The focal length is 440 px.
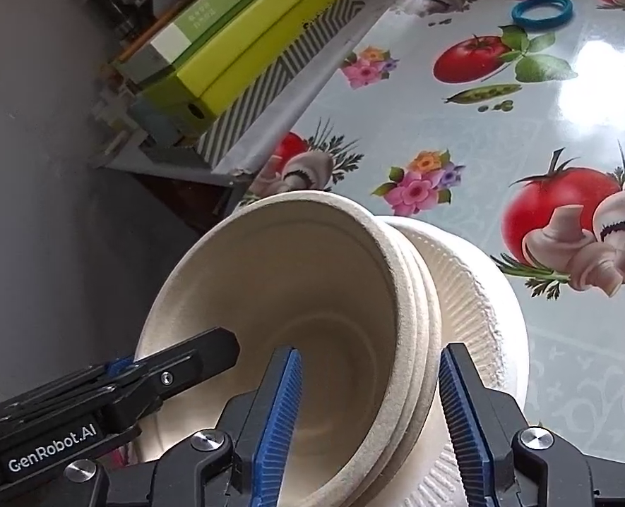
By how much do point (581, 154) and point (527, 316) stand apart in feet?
0.323

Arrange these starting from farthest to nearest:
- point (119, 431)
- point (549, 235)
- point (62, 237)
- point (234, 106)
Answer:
1. point (62, 237)
2. point (234, 106)
3. point (549, 235)
4. point (119, 431)

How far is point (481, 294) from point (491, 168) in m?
0.104

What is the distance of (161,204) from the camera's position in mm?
1095

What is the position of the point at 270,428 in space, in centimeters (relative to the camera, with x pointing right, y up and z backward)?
(-1.0, -3.7, -8.7)

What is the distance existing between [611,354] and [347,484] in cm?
11.2

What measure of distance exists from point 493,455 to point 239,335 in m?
0.143

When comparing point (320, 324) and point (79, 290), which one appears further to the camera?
point (79, 290)

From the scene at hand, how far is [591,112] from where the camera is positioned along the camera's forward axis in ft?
0.670

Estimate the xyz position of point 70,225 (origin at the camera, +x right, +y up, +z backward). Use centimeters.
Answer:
(-60.3, 6.4, -95.5)

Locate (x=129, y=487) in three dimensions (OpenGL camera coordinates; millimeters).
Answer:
(-38, -46, -72)

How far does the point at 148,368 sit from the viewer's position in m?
0.156

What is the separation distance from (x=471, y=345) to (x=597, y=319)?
0.188 feet

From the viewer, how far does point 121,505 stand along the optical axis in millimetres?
67

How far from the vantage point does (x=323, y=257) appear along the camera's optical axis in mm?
172

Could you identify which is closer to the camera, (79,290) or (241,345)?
(241,345)

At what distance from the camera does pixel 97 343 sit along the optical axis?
1.050 meters

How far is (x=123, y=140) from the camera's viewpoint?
88.3cm

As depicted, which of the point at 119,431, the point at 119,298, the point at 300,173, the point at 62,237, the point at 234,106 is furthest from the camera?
the point at 119,298

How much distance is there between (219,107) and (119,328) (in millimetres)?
847

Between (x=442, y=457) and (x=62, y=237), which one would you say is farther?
(x=62, y=237)

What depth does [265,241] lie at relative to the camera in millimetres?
182

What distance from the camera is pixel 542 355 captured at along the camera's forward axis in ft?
0.508
